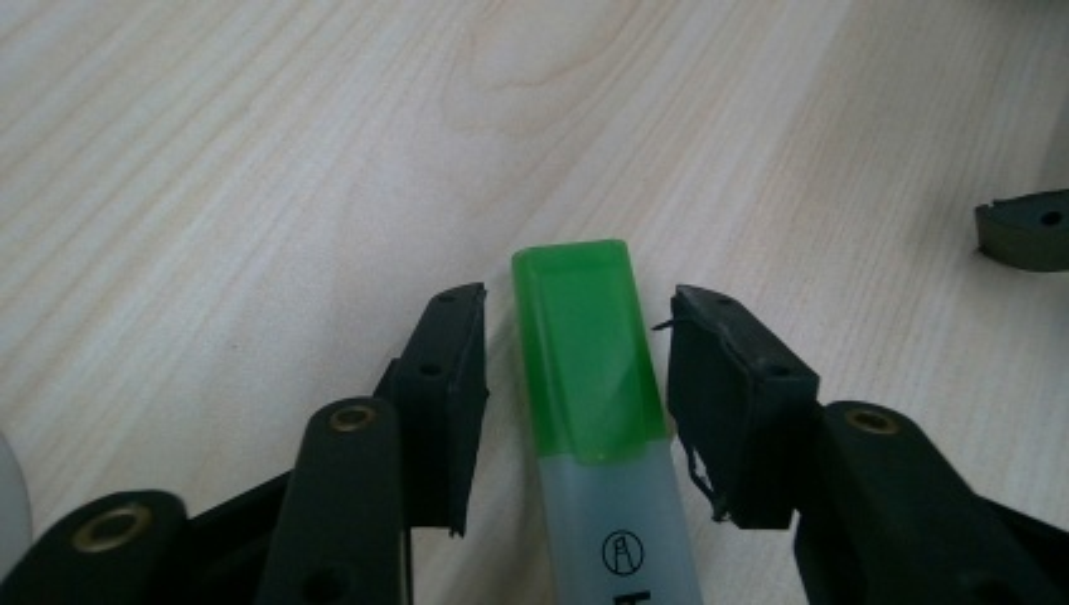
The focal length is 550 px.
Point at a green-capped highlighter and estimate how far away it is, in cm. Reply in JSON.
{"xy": [611, 492], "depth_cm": 9.4}
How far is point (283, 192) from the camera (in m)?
0.121
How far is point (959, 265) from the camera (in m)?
0.129
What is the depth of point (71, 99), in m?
0.124
